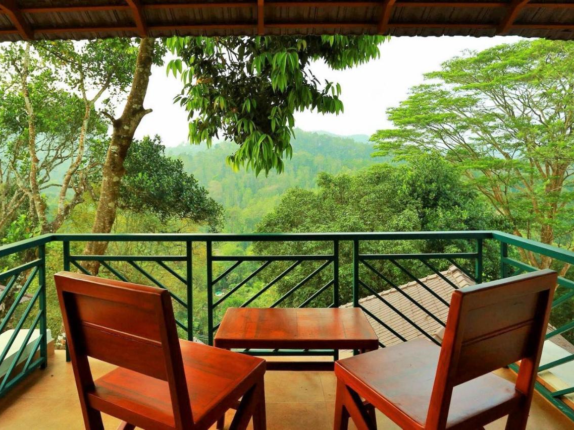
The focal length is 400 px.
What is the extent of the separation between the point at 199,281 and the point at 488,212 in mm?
7684

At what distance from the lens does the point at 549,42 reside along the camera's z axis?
8.61 metres

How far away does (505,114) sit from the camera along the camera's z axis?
9.68m

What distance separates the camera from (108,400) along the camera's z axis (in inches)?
43.0

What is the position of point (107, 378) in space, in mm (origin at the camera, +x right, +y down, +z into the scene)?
(-533, 486, 1191)

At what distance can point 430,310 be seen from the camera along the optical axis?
8.10m

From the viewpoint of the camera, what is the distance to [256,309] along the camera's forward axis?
1805 mm

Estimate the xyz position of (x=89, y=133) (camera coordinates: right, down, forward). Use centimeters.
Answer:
(-448, -185, 910)

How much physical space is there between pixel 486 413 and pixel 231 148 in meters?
14.0

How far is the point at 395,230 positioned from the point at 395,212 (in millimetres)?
582

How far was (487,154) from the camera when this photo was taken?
991 cm

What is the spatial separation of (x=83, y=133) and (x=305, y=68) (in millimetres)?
6689

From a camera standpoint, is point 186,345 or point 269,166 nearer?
point 186,345

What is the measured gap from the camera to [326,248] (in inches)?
362

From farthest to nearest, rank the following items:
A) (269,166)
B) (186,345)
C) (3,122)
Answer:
1. (3,122)
2. (269,166)
3. (186,345)

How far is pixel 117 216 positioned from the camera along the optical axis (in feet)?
32.2

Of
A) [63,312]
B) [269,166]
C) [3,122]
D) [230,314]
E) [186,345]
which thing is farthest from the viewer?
[3,122]

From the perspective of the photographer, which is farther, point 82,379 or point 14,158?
point 14,158

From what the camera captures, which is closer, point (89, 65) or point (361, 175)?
point (89, 65)

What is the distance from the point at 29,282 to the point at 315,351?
156 centimetres

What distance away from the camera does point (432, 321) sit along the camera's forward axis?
8.29 metres

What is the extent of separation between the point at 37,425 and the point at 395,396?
5.07 ft

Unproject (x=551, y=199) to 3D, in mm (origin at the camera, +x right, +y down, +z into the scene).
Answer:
(5915, -350, 8881)
